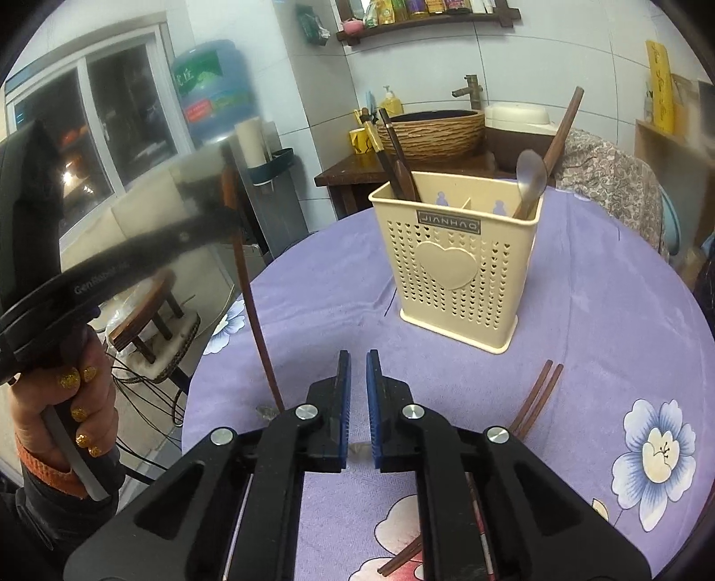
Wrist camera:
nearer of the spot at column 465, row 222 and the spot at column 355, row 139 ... the spot at column 465, row 222
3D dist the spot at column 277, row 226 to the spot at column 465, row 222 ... 956 mm
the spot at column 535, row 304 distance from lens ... 280 mm
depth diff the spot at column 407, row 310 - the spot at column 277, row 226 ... -725 mm
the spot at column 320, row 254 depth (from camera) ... 473 mm
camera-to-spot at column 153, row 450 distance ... 839 mm
